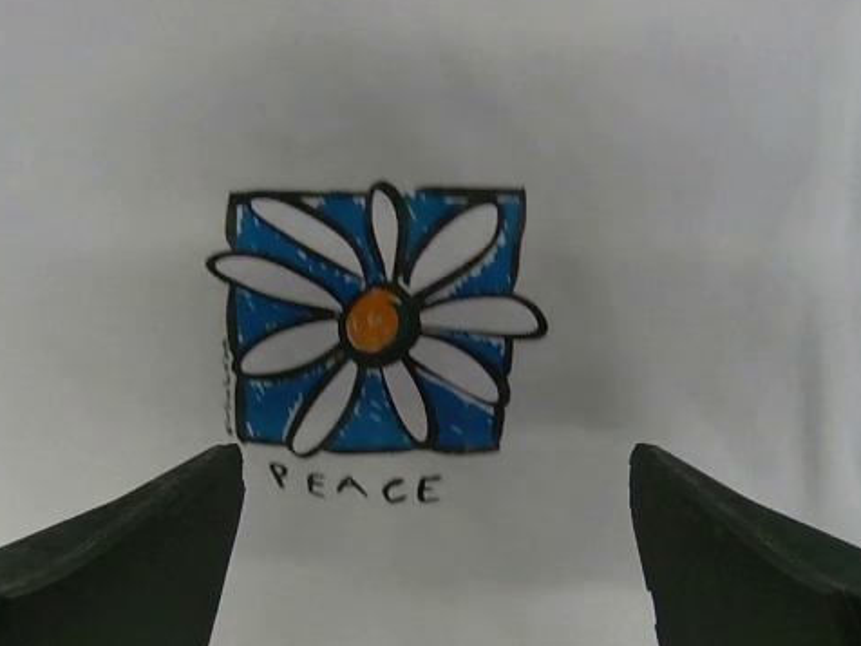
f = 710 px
### How wide does the blue square flower logo at x=377, y=313 measure in millimetres?
82

### For the log: distance between the white T-shirt at x=751, y=127 and the blue square flower logo at x=377, y=313 in millimetres?
99

### Where along the depth axis is the blue square flower logo at x=377, y=313, counting from the camera in millimetres?
183

